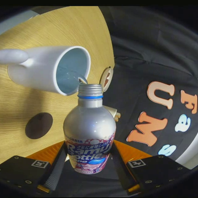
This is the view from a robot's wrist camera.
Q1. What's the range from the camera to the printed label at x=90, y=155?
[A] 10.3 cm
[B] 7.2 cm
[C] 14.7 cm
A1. [A]

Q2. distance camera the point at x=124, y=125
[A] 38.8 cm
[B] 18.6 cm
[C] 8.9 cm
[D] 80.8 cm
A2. [D]

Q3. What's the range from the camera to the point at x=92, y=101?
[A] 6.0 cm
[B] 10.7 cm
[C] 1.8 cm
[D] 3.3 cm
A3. [B]

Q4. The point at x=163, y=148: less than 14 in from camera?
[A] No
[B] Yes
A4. [A]

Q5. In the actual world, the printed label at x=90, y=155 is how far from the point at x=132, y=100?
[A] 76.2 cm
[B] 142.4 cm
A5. [A]

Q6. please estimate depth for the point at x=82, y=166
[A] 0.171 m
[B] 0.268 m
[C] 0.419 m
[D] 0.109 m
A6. [D]

